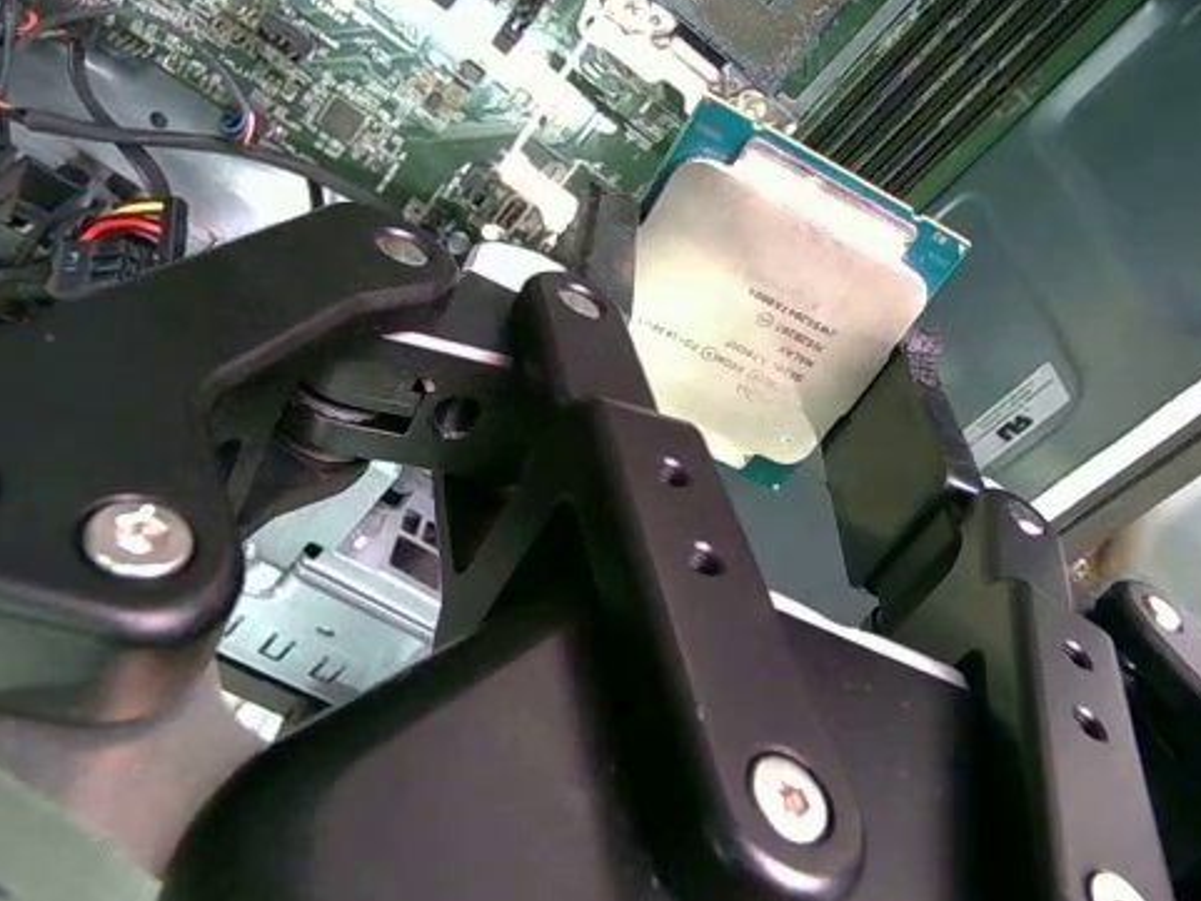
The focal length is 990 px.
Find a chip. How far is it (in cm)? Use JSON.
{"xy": [790, 295], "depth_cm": 14.6}
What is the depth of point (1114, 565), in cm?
41.2
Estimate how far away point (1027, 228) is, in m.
0.276
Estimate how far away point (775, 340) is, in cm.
14.9
